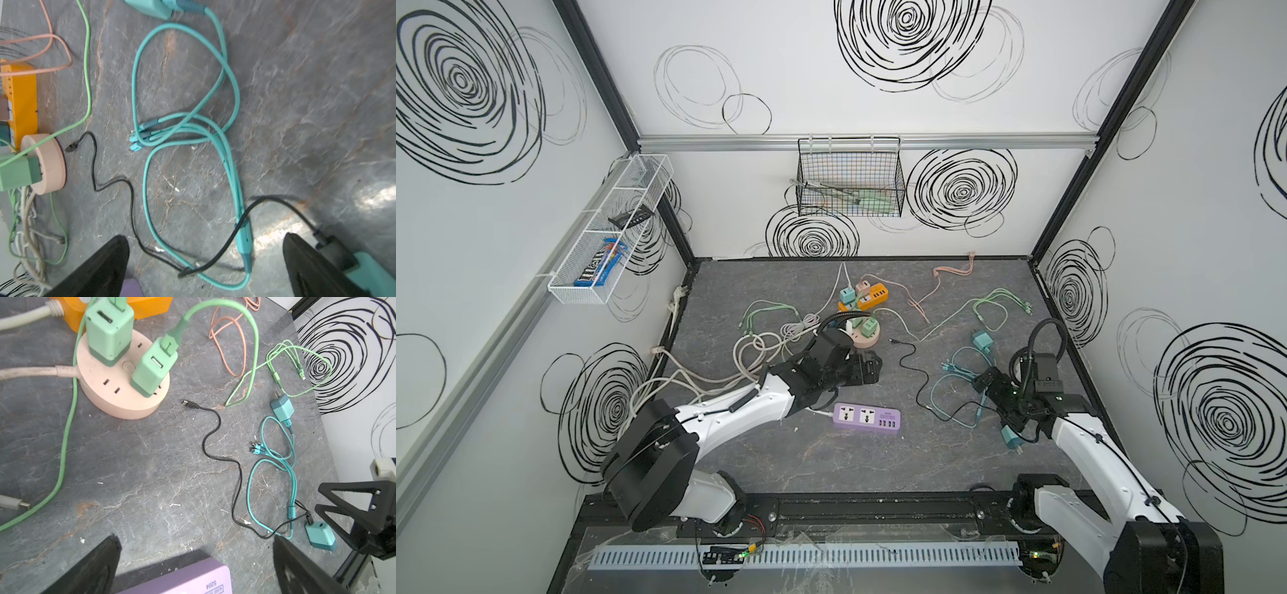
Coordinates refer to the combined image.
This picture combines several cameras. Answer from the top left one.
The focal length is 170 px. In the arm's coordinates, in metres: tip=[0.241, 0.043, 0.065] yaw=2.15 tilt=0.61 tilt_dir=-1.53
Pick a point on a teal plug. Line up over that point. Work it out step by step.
Teal plug: pixel (374, 273)
Where the gripper would land: (233, 204)
Offset right in the picture ≈ 0.085 m
Offset up in the picture ≈ -0.015 m
Picture right, in the arm's axes = (cos(yaw), sin(yaw)) = (cos(2.15), sin(2.15)) = (-0.547, 0.837)
Picture up, in the arm's axes = (-sin(yaw), cos(yaw)) = (-0.837, -0.547)
Move = offset right × picture right + offset up × picture up = 0.085 × (-0.547, 0.837) + (-0.015) × (-0.837, -0.547) = (-0.034, 0.079) m
Target = tip + move = (0.241, 0.043) + (-0.034, 0.079) = (0.207, 0.122) m
Distance to move = √((-0.034)² + 0.079²) = 0.086 m
Lined up to begin with (within 0.02 m)? 0.086 ≥ 0.02, so no
